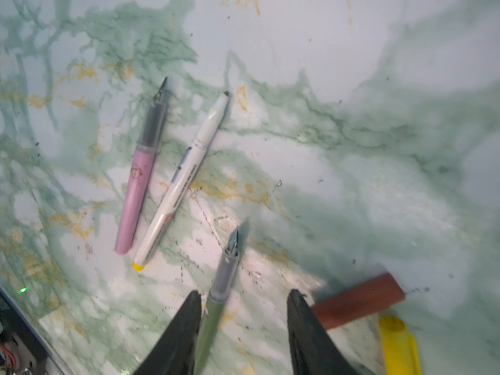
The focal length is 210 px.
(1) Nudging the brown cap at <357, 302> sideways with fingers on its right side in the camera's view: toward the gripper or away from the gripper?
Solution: toward the gripper
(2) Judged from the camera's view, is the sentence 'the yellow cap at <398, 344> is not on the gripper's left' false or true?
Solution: true
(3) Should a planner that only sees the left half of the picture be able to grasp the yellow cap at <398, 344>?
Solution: no
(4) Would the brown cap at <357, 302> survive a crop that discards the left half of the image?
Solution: yes
